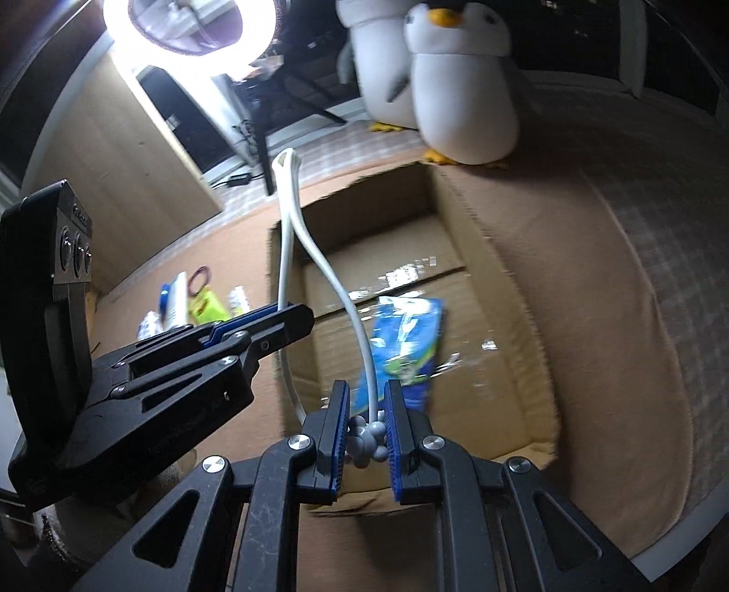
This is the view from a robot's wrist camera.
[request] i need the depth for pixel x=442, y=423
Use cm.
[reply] 19.6 centimetres.
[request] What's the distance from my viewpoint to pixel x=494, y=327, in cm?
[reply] 20.6 centimetres.
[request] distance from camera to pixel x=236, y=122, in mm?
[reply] 379 millimetres.
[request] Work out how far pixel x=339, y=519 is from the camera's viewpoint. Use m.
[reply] 0.193 metres.
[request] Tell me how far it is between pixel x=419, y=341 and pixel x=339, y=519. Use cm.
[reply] 17.0 centimetres.
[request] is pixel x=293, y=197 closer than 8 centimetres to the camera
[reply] Nope.
